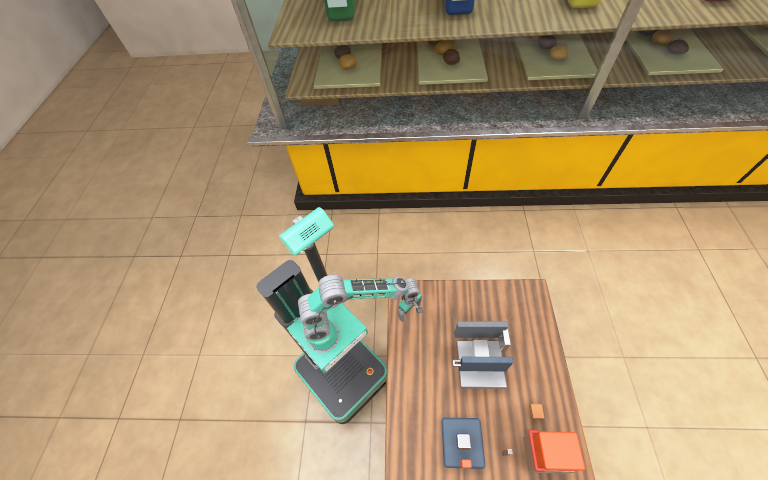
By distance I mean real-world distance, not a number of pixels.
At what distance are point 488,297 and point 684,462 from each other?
1.672 metres

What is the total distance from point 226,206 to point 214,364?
61.88 inches

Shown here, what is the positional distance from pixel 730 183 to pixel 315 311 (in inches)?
150.50

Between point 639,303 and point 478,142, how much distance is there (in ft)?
5.798

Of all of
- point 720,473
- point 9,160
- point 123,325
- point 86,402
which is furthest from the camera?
point 9,160

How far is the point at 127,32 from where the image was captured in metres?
5.063

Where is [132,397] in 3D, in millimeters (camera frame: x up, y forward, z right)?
(-1153, 2694, -1840)

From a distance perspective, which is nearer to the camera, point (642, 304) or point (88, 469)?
point (88, 469)

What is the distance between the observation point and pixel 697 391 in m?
2.491

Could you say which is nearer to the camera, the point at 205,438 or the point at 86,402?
the point at 205,438

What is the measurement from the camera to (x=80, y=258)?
3418mm

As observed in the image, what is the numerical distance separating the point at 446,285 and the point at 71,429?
2823mm

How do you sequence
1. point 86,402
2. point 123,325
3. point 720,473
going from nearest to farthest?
point 720,473 → point 86,402 → point 123,325

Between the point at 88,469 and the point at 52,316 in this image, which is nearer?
the point at 88,469

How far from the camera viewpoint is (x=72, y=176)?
404.1 cm

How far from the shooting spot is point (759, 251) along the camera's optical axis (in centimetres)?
303.9

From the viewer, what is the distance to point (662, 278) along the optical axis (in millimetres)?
2959

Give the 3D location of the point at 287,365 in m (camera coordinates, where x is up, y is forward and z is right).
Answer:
(-0.939, 2.755, -0.722)

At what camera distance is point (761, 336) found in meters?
2.664

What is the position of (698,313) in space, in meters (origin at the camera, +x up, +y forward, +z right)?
(-0.556, 2.785, 2.379)

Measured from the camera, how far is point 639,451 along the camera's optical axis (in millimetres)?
2322

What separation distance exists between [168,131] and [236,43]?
173.2cm

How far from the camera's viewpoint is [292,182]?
3790 millimetres
